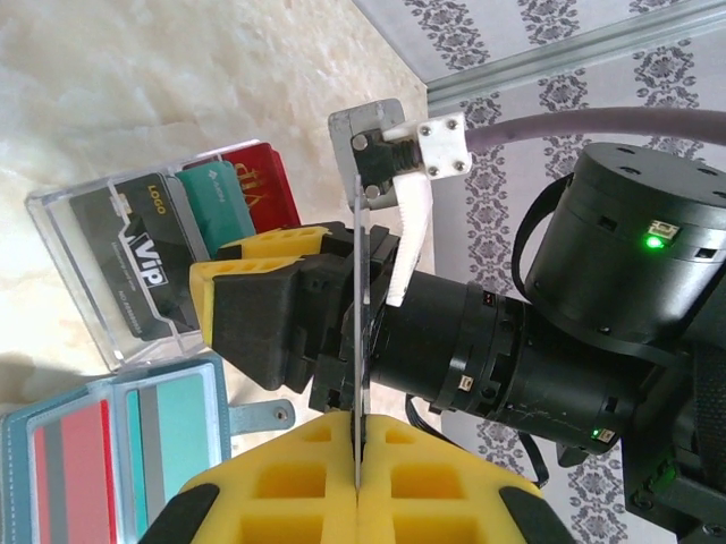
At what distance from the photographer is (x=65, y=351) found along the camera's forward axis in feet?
0.769

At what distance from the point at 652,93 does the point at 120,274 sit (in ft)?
2.471

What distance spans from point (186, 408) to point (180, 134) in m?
0.186

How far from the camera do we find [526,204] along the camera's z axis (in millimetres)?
734

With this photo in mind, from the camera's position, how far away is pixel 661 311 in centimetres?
14.7

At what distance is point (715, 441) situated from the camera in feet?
0.490

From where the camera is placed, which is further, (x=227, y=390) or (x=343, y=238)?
(x=227, y=390)

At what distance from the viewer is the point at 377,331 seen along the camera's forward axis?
0.612 feet

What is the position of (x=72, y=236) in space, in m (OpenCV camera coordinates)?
(-0.155, -0.022, 0.242)

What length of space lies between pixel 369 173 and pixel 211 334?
0.102 metres

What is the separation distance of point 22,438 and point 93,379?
63 mm

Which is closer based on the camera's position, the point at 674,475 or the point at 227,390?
the point at 674,475

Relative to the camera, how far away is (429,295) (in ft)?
0.642

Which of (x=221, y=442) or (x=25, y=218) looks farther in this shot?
(x=221, y=442)

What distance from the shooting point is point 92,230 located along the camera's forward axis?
0.241m

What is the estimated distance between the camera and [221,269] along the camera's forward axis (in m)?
0.202

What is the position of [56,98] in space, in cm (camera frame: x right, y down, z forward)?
(-16.3, -9.7, 24.0)
